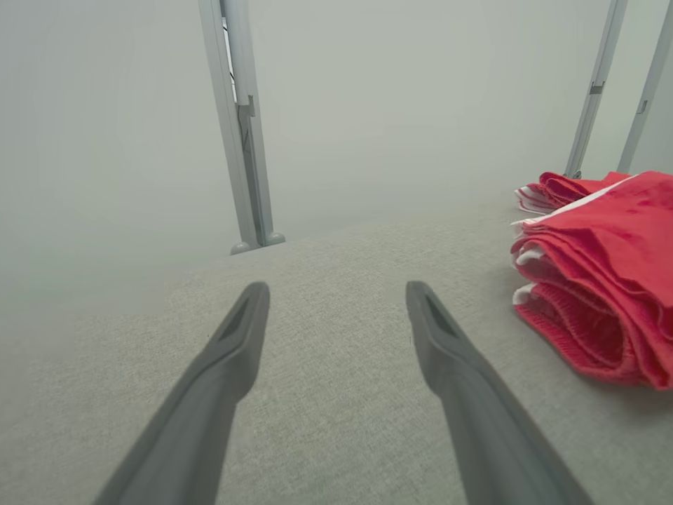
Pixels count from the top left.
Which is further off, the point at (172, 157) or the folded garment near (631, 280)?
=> The point at (172, 157)
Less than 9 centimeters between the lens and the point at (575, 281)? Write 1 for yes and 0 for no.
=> 0
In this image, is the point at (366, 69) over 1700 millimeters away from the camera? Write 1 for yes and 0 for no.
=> 0
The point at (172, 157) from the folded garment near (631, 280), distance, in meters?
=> 0.60 meters
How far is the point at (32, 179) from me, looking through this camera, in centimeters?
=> 49 centimeters
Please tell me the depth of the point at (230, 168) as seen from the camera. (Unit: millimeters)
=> 621 millimeters
